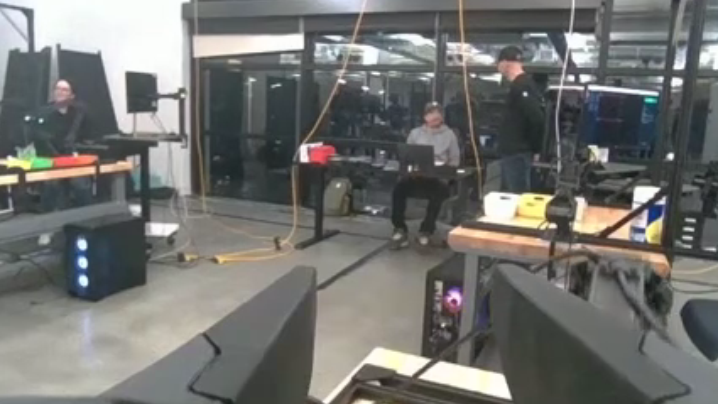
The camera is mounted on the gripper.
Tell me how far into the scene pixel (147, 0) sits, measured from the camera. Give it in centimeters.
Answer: 542.5 cm
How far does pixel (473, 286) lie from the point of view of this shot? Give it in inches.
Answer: 83.4 in
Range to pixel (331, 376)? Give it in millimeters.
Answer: 2623 mm
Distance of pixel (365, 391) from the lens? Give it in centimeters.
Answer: 89.8 cm
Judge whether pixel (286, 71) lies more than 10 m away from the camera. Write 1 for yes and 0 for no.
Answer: 0
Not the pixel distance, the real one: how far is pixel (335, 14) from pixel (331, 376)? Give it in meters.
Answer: 3.743 m
